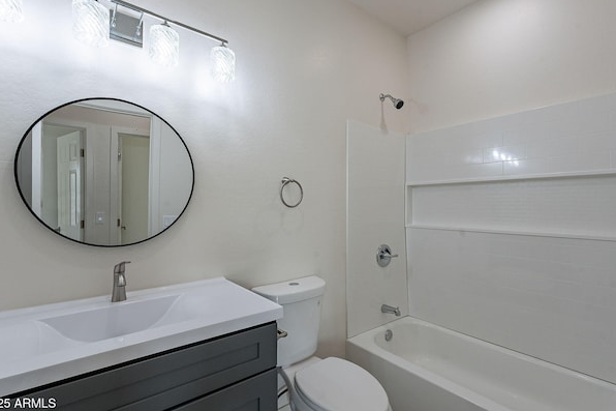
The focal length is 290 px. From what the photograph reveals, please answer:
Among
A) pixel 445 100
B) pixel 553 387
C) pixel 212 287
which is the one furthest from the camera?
pixel 445 100

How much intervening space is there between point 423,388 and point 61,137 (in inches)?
81.9

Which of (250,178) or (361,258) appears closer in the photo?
(250,178)

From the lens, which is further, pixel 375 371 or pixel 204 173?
pixel 375 371

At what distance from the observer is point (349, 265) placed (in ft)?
6.86

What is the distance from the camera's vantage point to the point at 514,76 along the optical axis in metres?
1.94

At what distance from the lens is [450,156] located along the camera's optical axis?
222 cm

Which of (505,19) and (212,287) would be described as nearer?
(212,287)

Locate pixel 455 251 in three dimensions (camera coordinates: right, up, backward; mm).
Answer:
(1100, -338, -2181)

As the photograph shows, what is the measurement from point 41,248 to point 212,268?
65 cm

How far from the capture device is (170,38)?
127 centimetres

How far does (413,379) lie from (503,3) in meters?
2.49

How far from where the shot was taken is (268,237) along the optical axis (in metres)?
1.70

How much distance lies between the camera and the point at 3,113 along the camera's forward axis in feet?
3.40

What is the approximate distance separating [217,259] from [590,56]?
2.36m

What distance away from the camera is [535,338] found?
71.3 inches

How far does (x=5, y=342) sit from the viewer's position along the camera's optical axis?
861 mm

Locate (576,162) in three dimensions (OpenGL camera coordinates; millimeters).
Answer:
(1533, 249, -1654)

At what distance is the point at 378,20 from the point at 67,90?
7.06 ft

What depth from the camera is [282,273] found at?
5.75ft

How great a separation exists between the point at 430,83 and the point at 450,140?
55cm

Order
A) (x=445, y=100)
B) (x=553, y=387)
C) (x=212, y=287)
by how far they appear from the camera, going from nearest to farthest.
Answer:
(x=212, y=287) < (x=553, y=387) < (x=445, y=100)

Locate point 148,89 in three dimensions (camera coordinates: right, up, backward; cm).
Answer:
(-71, 51, -131)
